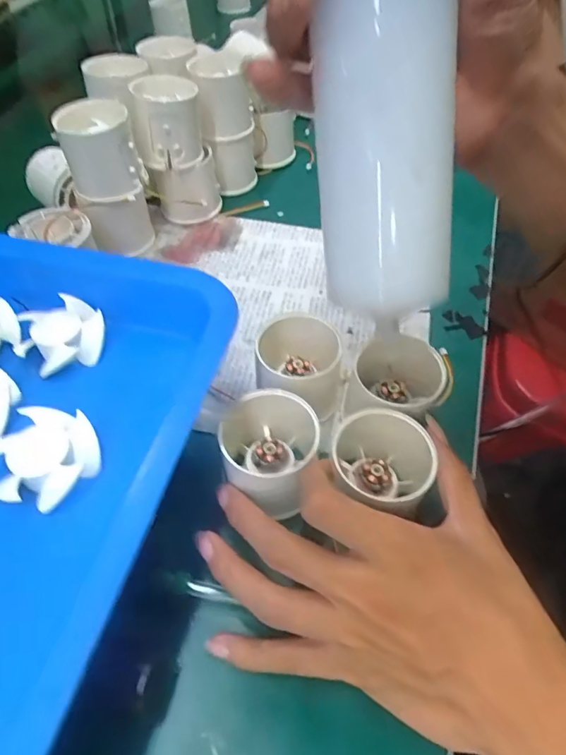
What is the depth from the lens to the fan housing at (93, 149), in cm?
35.2
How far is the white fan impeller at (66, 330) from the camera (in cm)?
25.0
